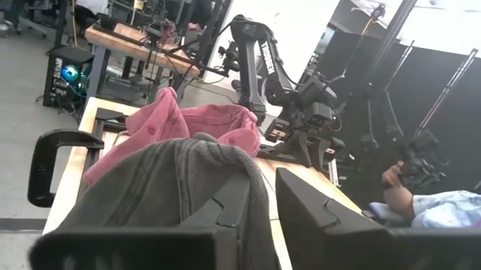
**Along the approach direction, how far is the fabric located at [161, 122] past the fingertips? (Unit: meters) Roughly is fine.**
approx. 0.15 m

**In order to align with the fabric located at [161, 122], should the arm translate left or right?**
left

